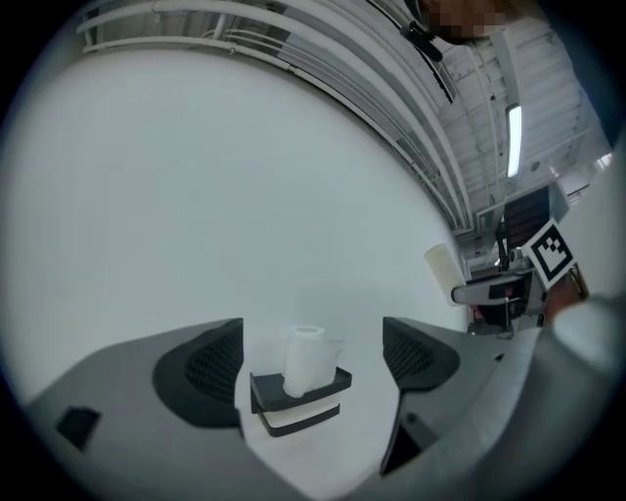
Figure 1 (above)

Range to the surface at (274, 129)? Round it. 39 cm
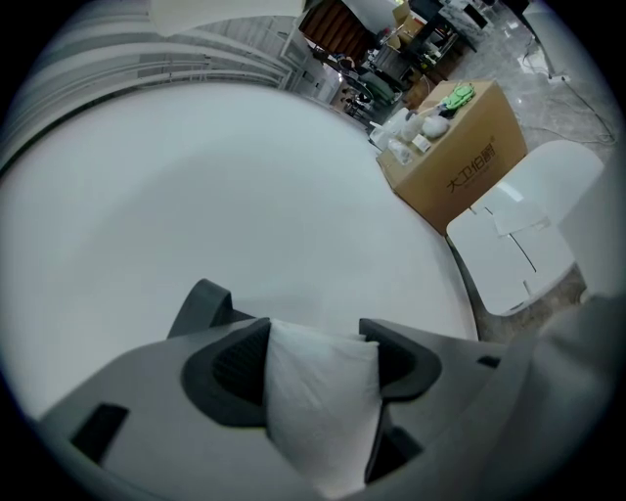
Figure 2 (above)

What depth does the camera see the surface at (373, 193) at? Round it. 53 cm
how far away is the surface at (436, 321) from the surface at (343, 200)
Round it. 43 cm
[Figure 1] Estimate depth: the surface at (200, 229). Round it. 23 cm
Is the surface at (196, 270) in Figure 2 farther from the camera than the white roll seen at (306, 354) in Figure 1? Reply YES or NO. NO
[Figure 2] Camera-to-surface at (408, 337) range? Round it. 7 cm
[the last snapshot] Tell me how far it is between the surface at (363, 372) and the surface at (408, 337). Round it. 4 cm
